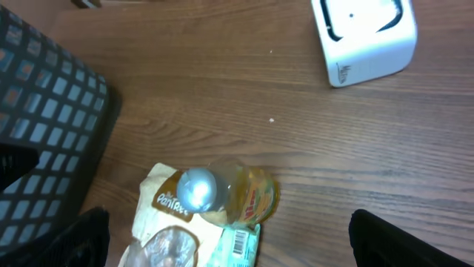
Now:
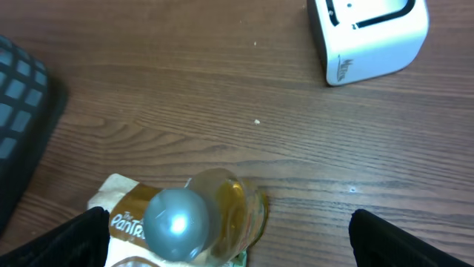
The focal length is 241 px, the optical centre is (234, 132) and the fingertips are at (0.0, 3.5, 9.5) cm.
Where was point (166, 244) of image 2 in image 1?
[189, 201]
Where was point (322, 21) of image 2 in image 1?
[321, 35]
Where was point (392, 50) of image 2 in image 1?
[385, 56]
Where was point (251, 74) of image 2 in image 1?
[267, 79]
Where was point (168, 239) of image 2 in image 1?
[191, 198]
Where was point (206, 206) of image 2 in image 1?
[216, 179]
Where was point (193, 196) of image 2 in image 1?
[208, 173]
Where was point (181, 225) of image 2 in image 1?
[199, 190]
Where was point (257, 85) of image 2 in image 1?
[272, 88]
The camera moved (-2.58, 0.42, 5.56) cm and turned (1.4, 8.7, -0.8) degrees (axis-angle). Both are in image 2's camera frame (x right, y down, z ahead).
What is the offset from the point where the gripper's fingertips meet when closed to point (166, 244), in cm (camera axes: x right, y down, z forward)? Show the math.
Match in image 1: (189, 201)
Lens distortion: small
Without the rotation = (189, 201) rotated by (-1.4, -8.7, 0.8) degrees = (148, 210)
Disparity in y = 210 - 244 = -34 px
Pixels from centre = 210 - 132 = 78 px
Depth = (focal length * move down - pixels from centre * move ahead) / disparity = (241 * 0.42 - 78 * 5.56) / (-34) = (101.22 - 433.68) / (-34) = -332.46 / (-34) = 9.8 cm
Right of the camera = (x - centre x) * depth / focal length = (166 - 234) * 9.8 / 241 = -2.8 cm
Down from the camera = (y - centre y) * depth / focal length = (244 - 132) * 9.8 / 241 = 4.6 cm
Offset = (right, down, depth) - fingertips = (-2.8, 4.6, 9.8) - (0.0, 3.5, 9.5) = (-2.8, 1.1, 0.3) cm
Between the fingers? maybe
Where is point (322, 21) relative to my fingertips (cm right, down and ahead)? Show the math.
Match in image 1: (321, 35)
Lens distortion: small
Without the rotation = (321, 35) rotated by (-1.4, -8.7, 0.8) degrees = (282, 47)
Disparity in x = 282 - 322 = -40 px
Pixels from centre = 282 - 234 = 48 px
Depth = (focal length * move right - pixels from centre * move ahead) / disparity = (241 * (-2.58) - 48 * 5.56) / (-40) = (-621.78 - 266.88) / (-40) = -888.66 / (-40) = 22.2 cm
Right of the camera = (x - centre x) * depth / focal length = (322 - 234) * 22.2 / 241 = 8.1 cm
Down from the camera = (y - centre y) * depth / focal length = (21 - 132) * 22.2 / 241 = -10.2 cm
Offset = (right, down, depth) - fingertips = (8.1, -10.2, 22.2) - (0.0, 3.5, 9.5) = (8.1, -13.7, 12.7) cm
Between the fingers? no
